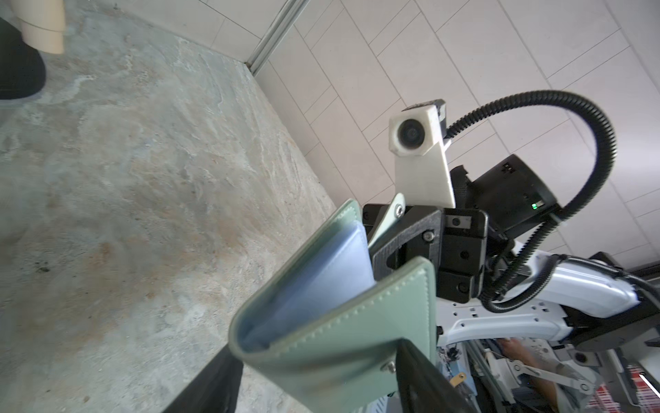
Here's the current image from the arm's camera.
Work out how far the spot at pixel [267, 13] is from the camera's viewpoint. 0.642 metres
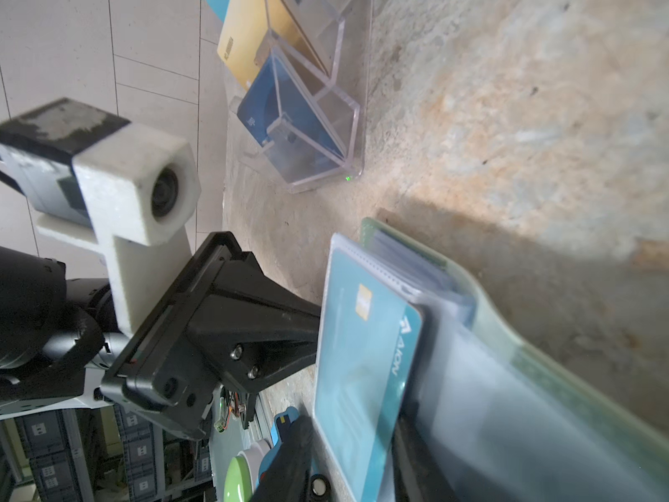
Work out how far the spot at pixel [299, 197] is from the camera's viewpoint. 0.234 metres
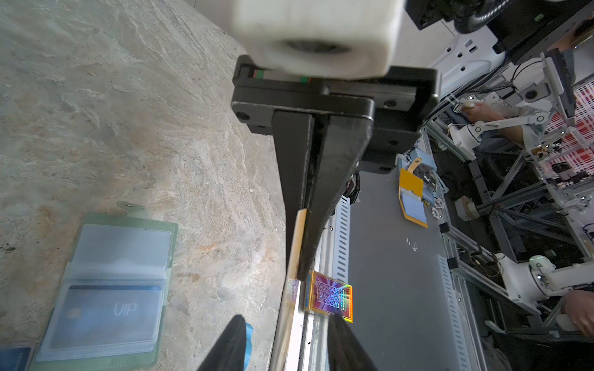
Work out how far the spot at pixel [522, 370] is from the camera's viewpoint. 0.754 metres
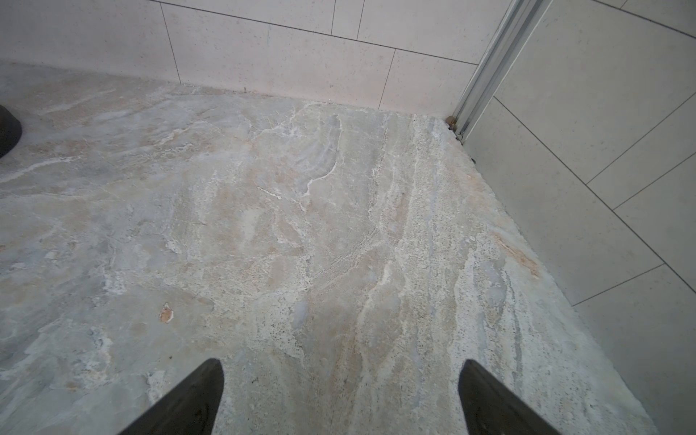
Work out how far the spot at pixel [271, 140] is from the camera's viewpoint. 0.296 metres
